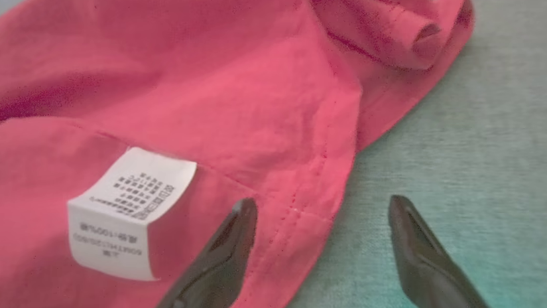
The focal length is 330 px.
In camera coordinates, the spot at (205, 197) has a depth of 12.1 centimeters.
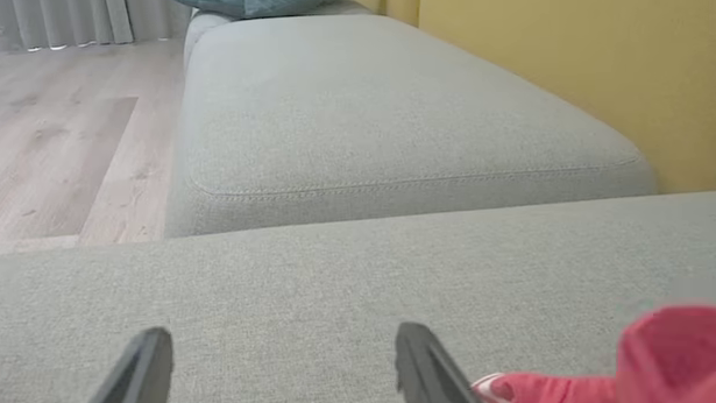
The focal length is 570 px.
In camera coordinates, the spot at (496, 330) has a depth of 30.1 centimeters.
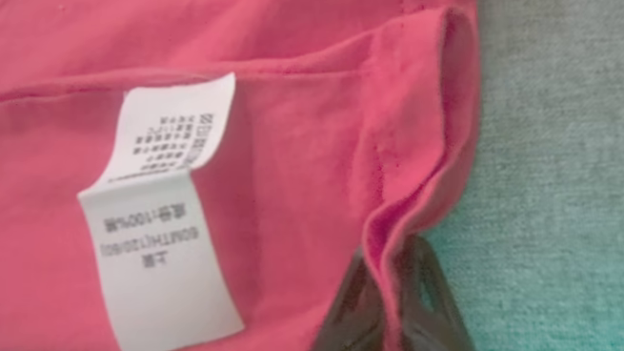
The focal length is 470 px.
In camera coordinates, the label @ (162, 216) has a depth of 9.6 centimeters.
